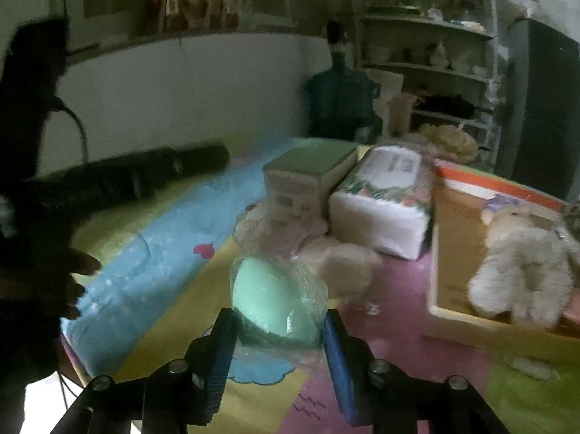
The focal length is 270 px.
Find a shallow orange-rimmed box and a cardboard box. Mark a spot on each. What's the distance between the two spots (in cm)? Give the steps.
Shallow orange-rimmed box: pixel (463, 189), depth ≈ 27.8 cm
Cardboard box: pixel (302, 177), depth ≈ 22.8 cm
Difference in the image plane ≈ 21.4 cm
Depth difference = 27.8 − 22.8 = 5.0 cm
Straight-line distance = √(difference in the image plane² + depth difference²) = √(21.4² + 5.0²) = 22.0 cm
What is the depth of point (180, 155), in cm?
12.5
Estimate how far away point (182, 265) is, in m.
0.25
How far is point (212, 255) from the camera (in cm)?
25.7
